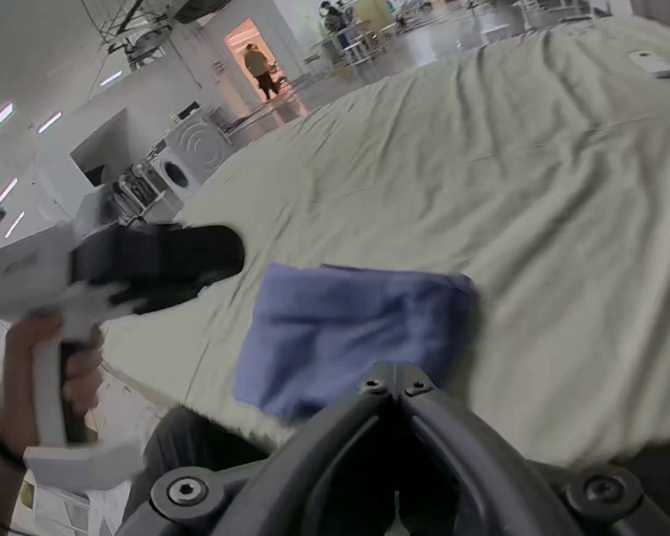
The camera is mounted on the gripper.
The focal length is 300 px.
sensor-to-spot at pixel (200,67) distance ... 6.4 meters
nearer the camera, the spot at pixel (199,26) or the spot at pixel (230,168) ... the spot at pixel (230,168)
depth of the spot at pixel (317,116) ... 1.1 meters
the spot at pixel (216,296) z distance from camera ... 0.5 meters
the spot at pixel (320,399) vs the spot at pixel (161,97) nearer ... the spot at pixel (320,399)
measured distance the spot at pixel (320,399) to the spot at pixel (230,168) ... 1.2 meters
